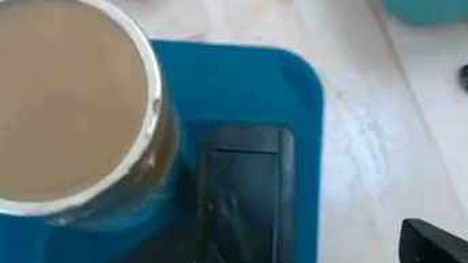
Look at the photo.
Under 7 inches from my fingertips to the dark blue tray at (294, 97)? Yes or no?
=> yes
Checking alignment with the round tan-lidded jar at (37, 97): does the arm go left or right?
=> left
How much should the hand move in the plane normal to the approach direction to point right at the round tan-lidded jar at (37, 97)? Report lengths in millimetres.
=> left: 64 millimetres, up: 33 millimetres
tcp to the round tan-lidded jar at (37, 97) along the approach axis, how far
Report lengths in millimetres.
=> roughly 9 millimetres
